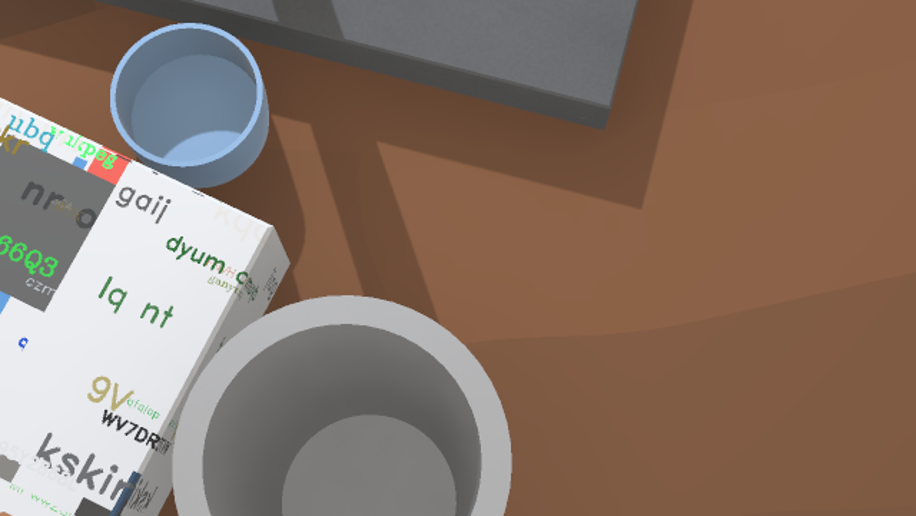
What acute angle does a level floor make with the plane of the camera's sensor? 15°
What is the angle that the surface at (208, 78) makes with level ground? 0°
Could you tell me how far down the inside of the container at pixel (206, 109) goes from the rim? 1.3 cm
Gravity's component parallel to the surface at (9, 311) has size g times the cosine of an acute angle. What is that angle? 90°
